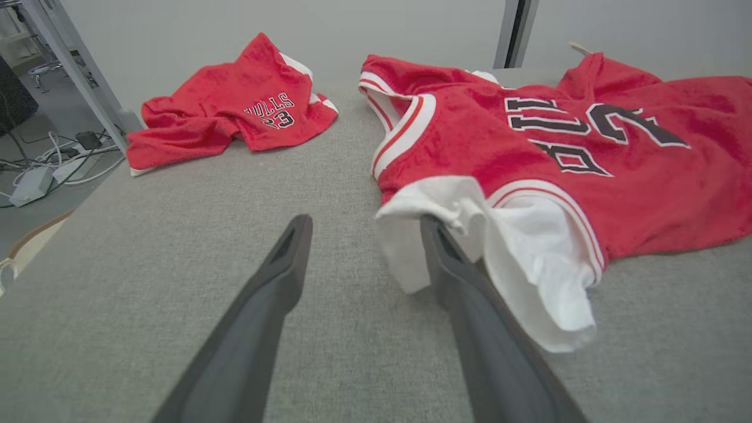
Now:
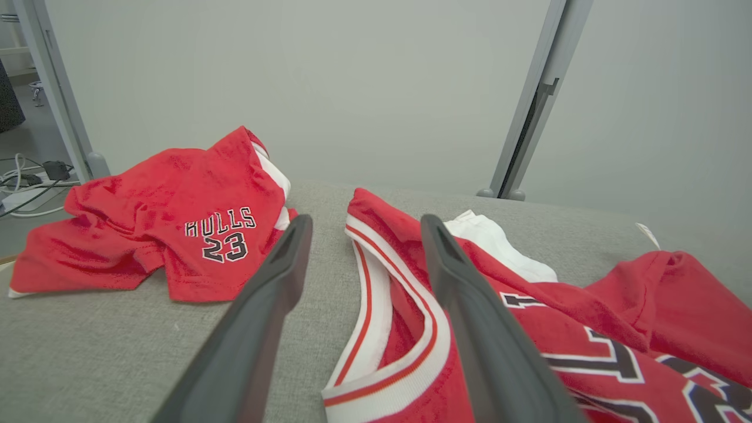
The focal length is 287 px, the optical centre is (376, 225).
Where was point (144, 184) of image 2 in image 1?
[194, 96]
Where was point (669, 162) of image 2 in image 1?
[670, 19]
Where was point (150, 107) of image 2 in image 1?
[161, 54]
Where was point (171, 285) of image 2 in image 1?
[249, 142]
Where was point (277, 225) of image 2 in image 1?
[311, 102]
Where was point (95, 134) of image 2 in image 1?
[118, 93]
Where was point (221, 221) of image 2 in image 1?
[266, 106]
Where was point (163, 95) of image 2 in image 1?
[170, 40]
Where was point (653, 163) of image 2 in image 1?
[654, 22]
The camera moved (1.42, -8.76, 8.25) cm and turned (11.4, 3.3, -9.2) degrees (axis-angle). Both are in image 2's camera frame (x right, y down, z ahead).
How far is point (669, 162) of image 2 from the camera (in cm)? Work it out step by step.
Match in image 1: (670, 19)
Lens distortion: too large to triangulate
Depth ≈ 64.8 cm
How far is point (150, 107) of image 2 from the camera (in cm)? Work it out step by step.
Match in image 1: (161, 54)
Lens distortion: too large to triangulate
Depth ≈ 62.0 cm
